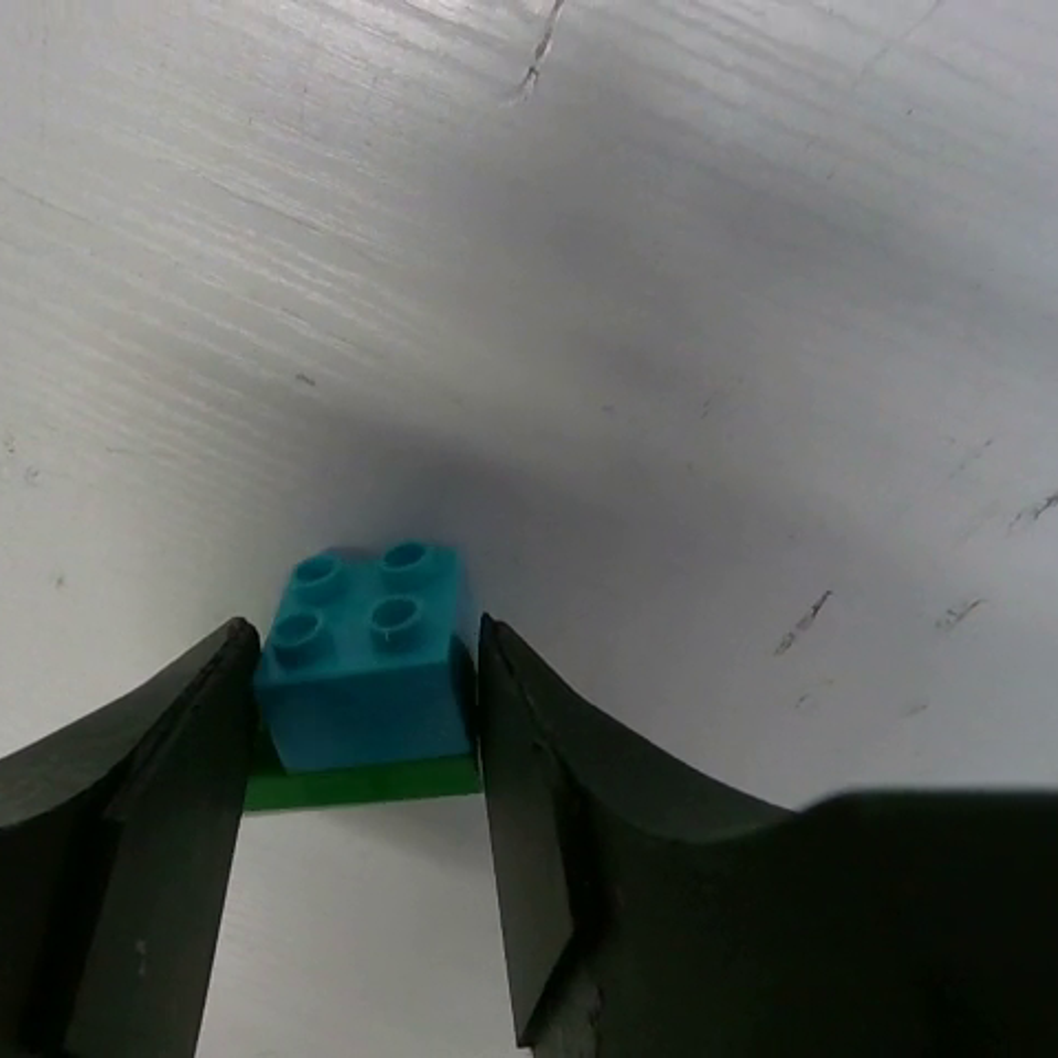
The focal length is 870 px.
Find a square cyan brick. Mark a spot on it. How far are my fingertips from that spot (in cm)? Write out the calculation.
Where the fingertips would meet: pixel (367, 638), depth ≈ 14.9 cm
Square cyan brick: pixel (362, 677), depth ≈ 13.1 cm
Ahead = object depth - fingertip depth = 13.1 - 14.9 = -1.8 cm
Right of the fingertips ≈ 0.0 cm
Down from the fingertips ≈ 0.4 cm
Total distance = sqrt(ahead^2 + right^2 + down^2) = sqrt((-1.8)^2 + 0.0^2 + 0.4^2) = 1.8 cm
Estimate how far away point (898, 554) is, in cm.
14.4
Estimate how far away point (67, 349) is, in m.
0.15
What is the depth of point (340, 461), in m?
0.15
